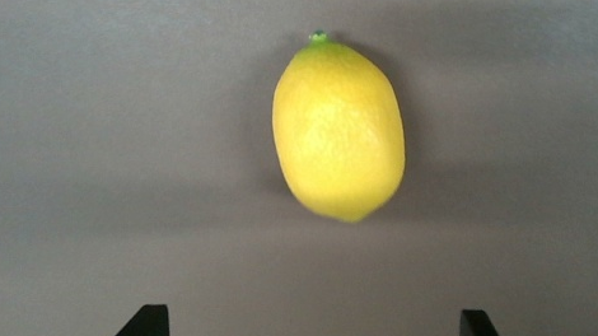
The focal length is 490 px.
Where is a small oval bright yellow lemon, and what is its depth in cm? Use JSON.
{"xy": [335, 108], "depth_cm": 21.4}
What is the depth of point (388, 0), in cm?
25.8
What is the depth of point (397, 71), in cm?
26.7
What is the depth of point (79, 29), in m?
0.26
